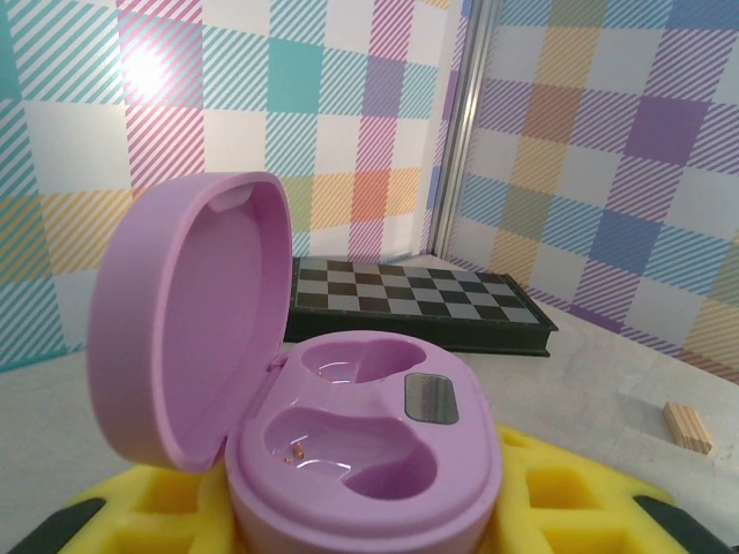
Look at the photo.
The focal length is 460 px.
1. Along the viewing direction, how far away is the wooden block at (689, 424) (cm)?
47.7cm
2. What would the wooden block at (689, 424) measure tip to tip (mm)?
59mm
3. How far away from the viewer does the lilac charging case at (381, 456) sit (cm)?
6.7cm
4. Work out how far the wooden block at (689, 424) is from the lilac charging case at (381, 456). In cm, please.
55.2cm
